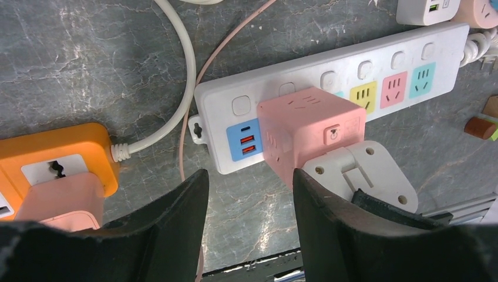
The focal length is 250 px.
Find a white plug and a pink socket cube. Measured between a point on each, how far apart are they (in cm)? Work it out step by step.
White plug: at (419, 12), depth ≈ 24.0 cm
Pink socket cube: at (312, 121), depth ≈ 16.9 cm
Difference in the image plane ≈ 16.3 cm
Depth difference = 24.0 - 16.9 = 7.1 cm
Total distance = sqrt(difference in the image plane^2 + depth difference^2) = sqrt(16.3^2 + 7.1^2) = 17.8 cm
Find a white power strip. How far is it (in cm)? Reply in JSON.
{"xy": [391, 71], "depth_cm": 25.3}
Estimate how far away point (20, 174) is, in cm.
15.9
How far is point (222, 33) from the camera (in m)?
0.20
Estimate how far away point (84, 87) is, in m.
0.18
